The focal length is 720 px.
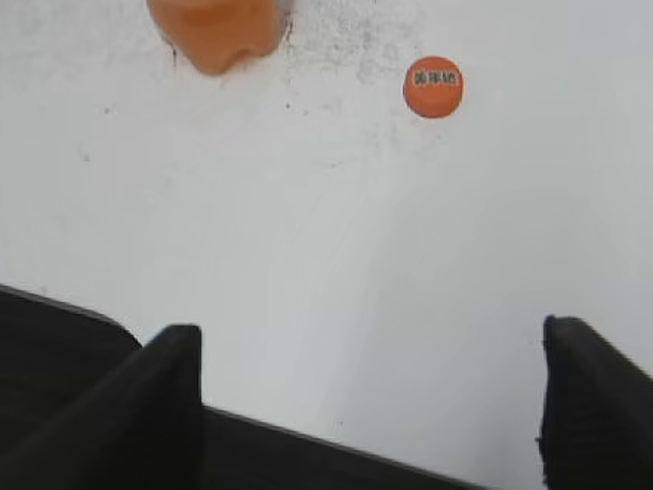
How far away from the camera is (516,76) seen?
36.3 centimetres

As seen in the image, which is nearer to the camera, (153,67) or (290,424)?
(290,424)

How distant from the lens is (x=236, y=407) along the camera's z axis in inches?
12.16

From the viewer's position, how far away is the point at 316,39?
1.234 feet

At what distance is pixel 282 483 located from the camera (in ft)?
3.469

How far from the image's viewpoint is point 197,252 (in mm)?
336

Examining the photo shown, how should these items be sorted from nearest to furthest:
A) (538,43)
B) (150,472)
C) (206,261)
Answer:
(150,472), (206,261), (538,43)

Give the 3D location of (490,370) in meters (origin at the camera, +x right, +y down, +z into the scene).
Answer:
(0.071, 0.054, 0.309)

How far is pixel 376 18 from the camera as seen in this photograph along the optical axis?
0.379m

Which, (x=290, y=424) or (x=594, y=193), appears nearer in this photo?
(x=290, y=424)

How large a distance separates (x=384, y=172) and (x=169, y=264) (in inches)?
4.24

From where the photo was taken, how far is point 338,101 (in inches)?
14.24

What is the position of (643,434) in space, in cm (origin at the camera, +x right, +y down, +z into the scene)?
(3.7, 2.2, 8.3)

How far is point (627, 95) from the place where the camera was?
0.355 m

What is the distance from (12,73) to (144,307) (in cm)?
14.4

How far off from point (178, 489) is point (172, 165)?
258 mm

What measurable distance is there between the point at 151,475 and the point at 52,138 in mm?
293

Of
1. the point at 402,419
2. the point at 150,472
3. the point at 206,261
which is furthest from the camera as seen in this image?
the point at 206,261

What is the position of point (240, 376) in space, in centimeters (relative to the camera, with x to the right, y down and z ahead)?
(-3.6, 5.6, 31.4)

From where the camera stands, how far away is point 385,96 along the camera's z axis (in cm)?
36.2

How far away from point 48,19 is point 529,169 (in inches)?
10.09

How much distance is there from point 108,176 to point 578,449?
0.291 metres

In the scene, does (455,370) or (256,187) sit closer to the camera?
(455,370)
